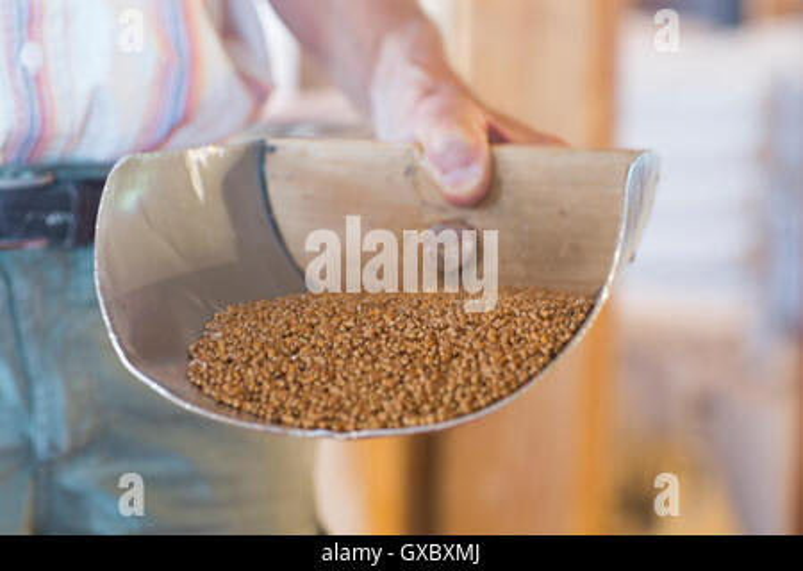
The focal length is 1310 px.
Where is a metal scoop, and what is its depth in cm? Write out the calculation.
Location: (309, 188)
Opposite edges: (95, 263), (652, 198)
Apparent span = sqrt((652 - 95)^2 + (263 - 198)^2) = 561 px
True span: about 21.0 cm
Distance = focal length * true span / apparent span = 1310 * 21.0 / 561 = 49.0 cm
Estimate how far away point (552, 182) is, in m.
0.491
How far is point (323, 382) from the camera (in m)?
0.455
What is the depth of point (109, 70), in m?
0.498
